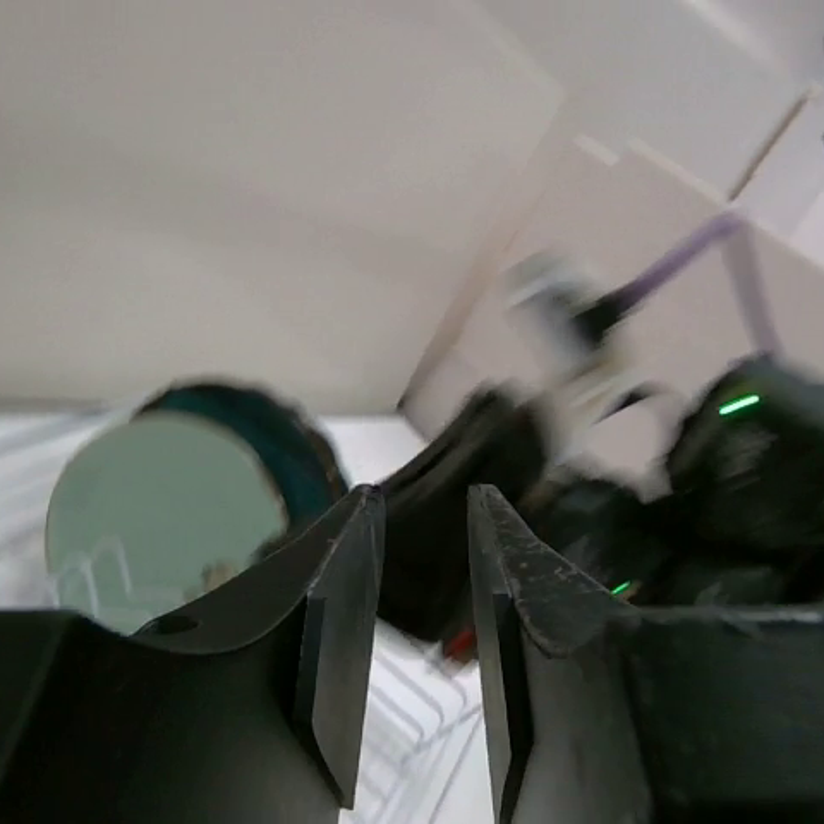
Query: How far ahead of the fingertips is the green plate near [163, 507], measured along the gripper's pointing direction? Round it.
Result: 18cm.
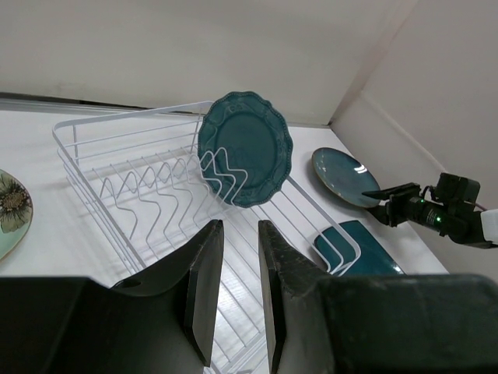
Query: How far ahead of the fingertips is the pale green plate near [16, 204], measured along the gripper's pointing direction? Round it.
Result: 16cm.
